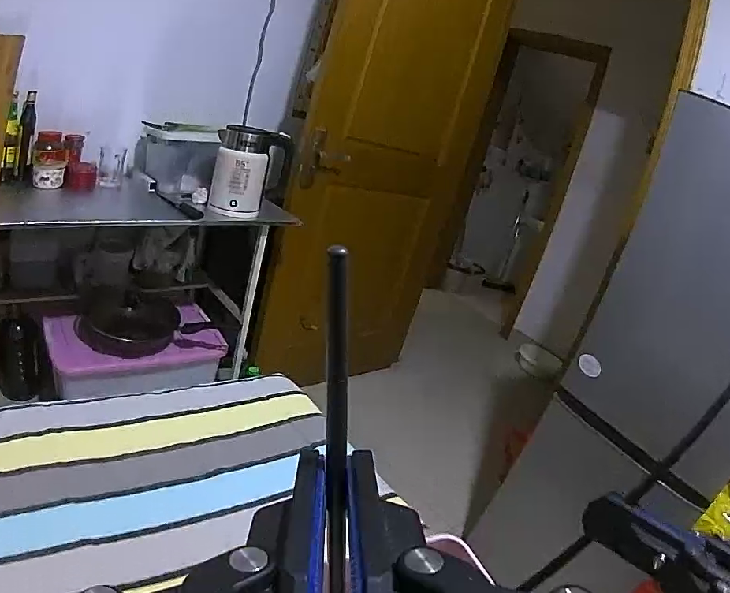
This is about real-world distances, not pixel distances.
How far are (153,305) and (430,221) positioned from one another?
1.15m

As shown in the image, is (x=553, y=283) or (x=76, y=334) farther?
(x=553, y=283)

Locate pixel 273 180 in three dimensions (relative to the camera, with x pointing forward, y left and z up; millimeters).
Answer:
(1276, 243, 318)

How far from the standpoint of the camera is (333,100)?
4.544 feet

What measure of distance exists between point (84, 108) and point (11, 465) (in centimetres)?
122.8

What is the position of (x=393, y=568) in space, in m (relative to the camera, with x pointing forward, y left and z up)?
(0.074, -0.005, -0.047)

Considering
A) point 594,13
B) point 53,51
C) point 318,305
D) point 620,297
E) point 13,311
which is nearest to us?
point 620,297

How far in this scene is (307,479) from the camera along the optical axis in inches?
3.94

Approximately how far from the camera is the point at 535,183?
3.88m

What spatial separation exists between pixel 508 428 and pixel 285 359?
1.07 m

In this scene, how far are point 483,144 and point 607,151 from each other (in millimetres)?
1031

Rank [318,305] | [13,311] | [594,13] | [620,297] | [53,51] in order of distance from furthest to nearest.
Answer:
[594,13], [318,305], [13,311], [53,51], [620,297]

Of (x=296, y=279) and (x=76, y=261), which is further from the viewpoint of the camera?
(x=296, y=279)

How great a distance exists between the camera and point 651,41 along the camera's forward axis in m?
2.16

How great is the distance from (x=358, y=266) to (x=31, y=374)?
3.980 feet

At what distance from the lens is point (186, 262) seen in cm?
153.4

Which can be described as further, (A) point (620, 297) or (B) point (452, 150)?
(B) point (452, 150)

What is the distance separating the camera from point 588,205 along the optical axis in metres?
2.67

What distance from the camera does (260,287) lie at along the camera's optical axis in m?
1.59

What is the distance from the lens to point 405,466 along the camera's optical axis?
5.397 feet

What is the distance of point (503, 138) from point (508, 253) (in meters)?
0.97

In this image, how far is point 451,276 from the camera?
11.940ft

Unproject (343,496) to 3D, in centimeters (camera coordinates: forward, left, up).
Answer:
(10.7, 0.5, -4.7)
